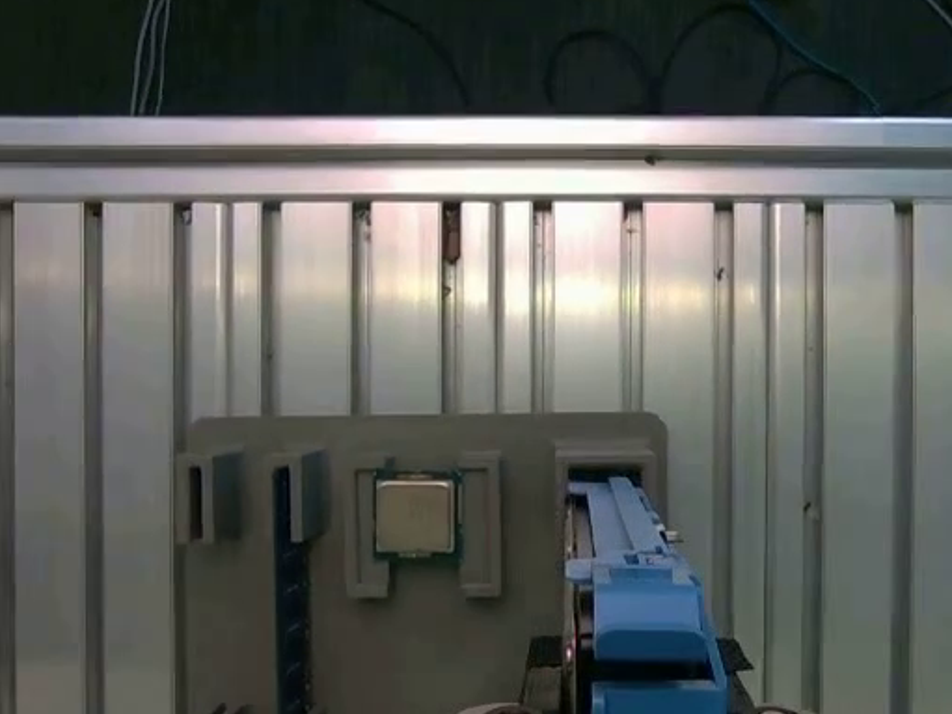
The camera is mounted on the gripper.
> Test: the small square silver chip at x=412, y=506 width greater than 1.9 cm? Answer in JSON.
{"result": true}
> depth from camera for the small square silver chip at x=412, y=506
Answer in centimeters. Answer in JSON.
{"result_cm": 30.4}
